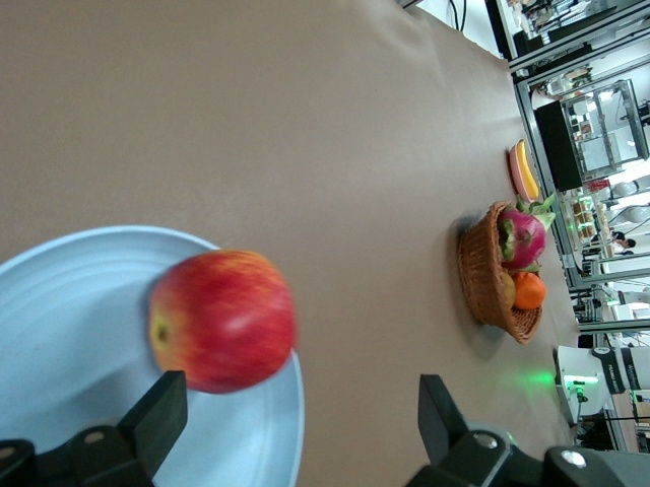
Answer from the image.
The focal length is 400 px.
Which is nearer the gripper: the blue plate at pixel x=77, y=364, or the apple? -> My pick is the apple.
